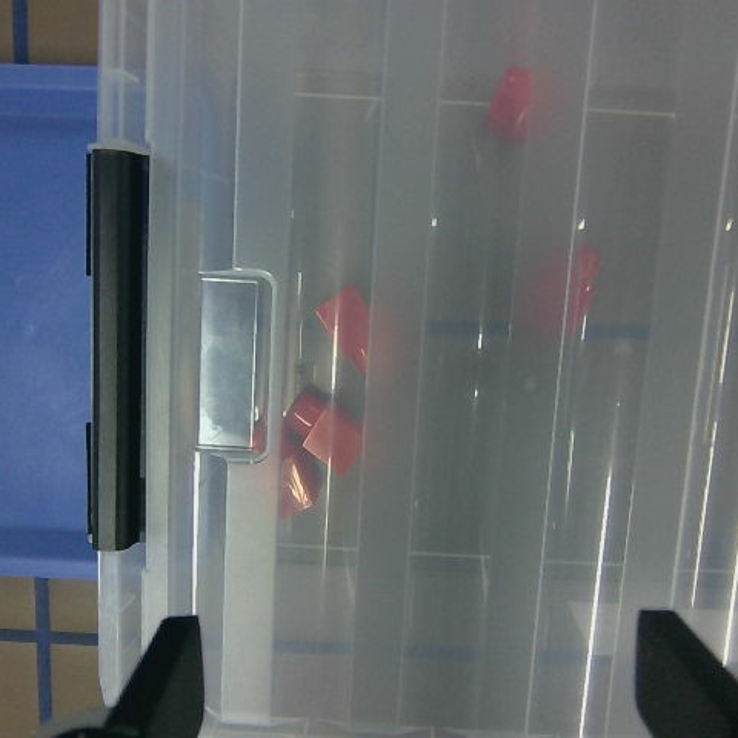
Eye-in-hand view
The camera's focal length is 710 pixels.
The depth of the red block at pixel <506, 119> is 11.1 inches.
Relative to the end effector, the red block at pixel <506, 119> falls on the right.
Viewed through the wrist-mounted camera, the red block at pixel <506, 119> is displaced vertically from the gripper's boresight by 5.6 inches up.
